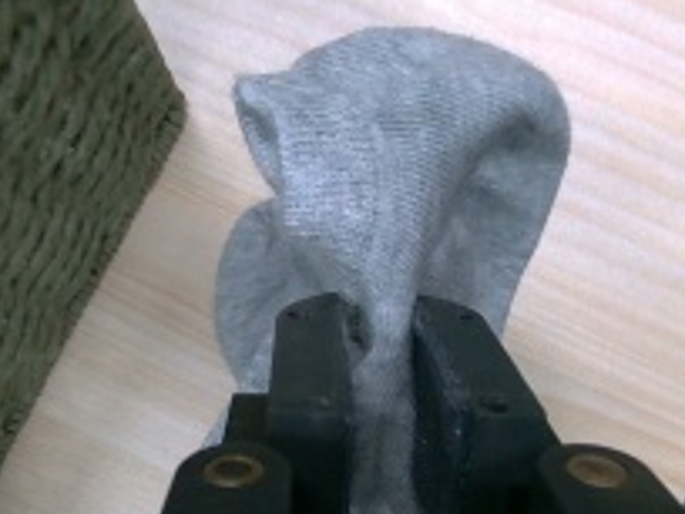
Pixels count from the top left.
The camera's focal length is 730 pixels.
estimated depth of the grey sock at <407, 176>: 3.6 in.
dist the grey sock at <407, 176> to the surface at <360, 105>: 0.4 in.
camera range to the surface at <31, 115>: 5.5 in.
the surface at <135, 152> camera depth: 7.9 in.
depth at the surface at <176, 28>: 9.1 in.
nearer to lens (the surface at <646, 236> / the surface at <360, 105>): The surface at <360, 105>.
the surface at <619, 115> z distance from camera: 9.1 in.
